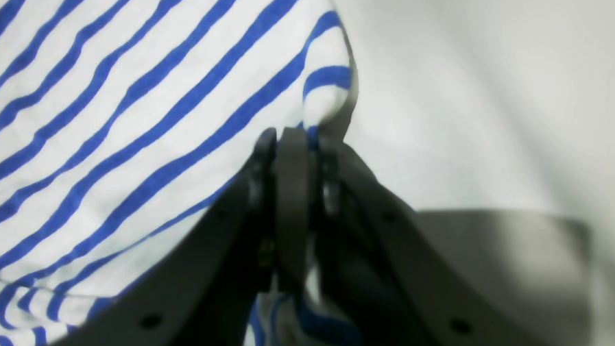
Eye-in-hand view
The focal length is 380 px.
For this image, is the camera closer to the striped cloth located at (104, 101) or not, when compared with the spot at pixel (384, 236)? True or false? False
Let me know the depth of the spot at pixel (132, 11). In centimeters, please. 14.9 centimeters
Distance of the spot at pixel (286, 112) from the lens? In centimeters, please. 12.3 centimeters
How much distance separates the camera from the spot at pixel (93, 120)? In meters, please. 0.157 meters
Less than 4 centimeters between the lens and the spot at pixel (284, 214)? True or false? False
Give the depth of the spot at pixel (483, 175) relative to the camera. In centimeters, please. 10.9 centimeters
